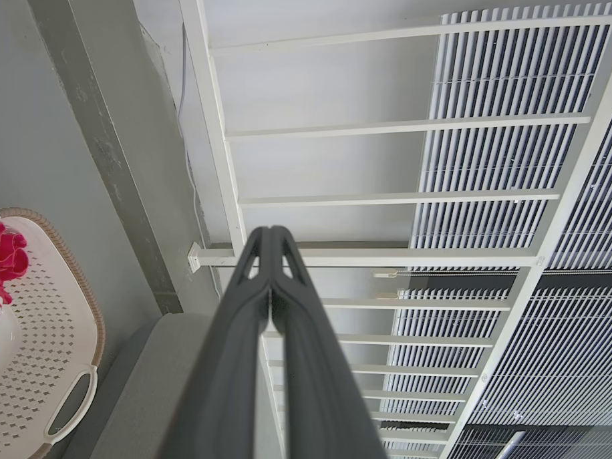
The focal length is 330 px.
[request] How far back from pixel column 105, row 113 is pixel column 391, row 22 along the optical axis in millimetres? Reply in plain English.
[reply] The camera's distance to pixel column 391, row 22 is greater than its distance to pixel column 105, row 113 by 245 mm.
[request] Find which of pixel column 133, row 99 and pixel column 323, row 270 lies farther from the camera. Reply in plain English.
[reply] When pixel column 133, row 99 and pixel column 323, row 270 are compared by camera distance, the farther is pixel column 323, row 270.
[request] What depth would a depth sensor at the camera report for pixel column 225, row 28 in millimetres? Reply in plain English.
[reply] In this image, the depth of pixel column 225, row 28 is roughly 819 mm.
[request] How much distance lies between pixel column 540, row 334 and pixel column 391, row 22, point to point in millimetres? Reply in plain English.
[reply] Measured in 3D, the distance from pixel column 540, row 334 to pixel column 391, row 22 is 1150 mm.
